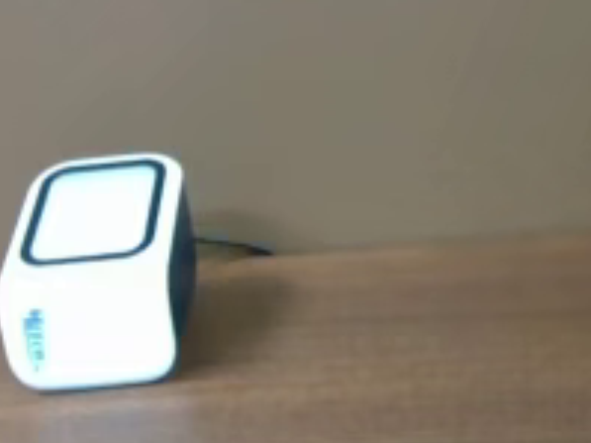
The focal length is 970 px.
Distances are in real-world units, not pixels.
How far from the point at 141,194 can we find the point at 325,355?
0.451 feet

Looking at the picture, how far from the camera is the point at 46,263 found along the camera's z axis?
20.34 inches

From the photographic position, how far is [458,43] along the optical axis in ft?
1.898

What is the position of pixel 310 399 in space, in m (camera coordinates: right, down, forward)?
(0.008, 0.088, 0.475)

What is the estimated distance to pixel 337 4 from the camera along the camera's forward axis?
0.580 m

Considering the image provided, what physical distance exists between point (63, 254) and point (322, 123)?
181 mm

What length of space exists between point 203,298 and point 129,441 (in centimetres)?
14.7

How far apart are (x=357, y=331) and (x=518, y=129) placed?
17.0 centimetres

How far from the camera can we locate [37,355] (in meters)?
0.512

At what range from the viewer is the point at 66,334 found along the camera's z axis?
0.504 metres

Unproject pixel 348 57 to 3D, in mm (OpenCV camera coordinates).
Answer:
(34, -98, 591)

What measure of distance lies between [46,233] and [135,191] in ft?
0.174

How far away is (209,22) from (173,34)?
0.023 m

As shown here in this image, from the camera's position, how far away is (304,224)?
639 mm

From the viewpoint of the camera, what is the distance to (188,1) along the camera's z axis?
59.2 centimetres

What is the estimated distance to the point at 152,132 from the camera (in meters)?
0.627

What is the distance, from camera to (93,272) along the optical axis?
50.4cm

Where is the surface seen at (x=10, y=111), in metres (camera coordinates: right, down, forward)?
(-0.176, -0.067, 0.635)
